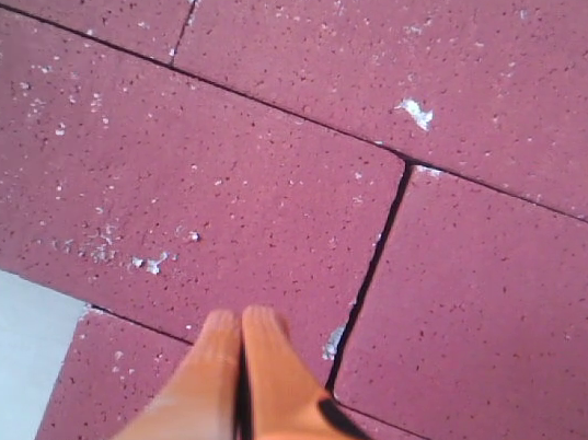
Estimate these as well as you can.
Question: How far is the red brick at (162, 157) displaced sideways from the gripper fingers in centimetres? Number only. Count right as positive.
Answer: -3.9

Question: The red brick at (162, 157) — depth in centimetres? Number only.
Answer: 26.1

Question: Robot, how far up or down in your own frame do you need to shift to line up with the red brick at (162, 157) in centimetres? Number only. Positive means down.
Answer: -0.3

